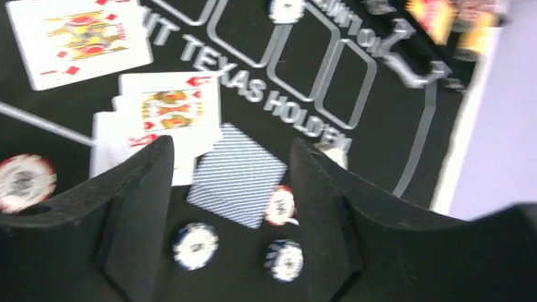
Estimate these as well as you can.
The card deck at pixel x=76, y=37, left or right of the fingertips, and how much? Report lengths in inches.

Estimate: 4.6 inches to the left.

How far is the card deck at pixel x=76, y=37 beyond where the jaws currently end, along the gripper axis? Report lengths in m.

Still 0.126 meters.

